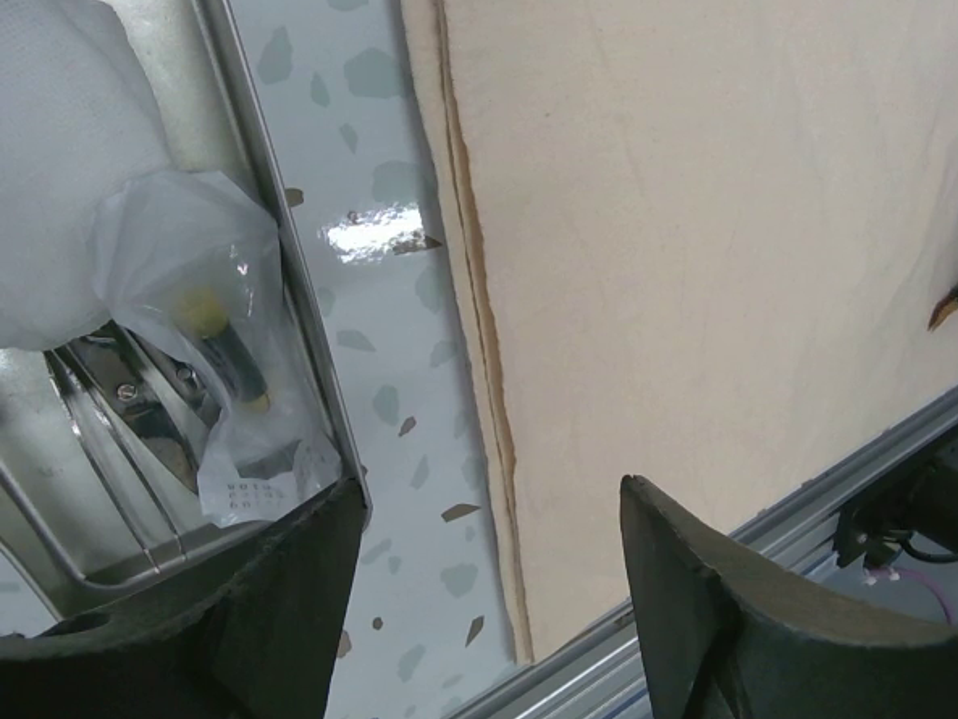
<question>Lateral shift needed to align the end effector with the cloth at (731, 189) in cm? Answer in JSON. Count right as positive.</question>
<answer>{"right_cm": 9.8}</answer>
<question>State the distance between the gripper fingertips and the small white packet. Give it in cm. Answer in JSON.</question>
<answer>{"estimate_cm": 9.3}</answer>
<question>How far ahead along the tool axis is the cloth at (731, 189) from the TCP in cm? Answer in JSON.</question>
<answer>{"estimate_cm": 16.4}</answer>
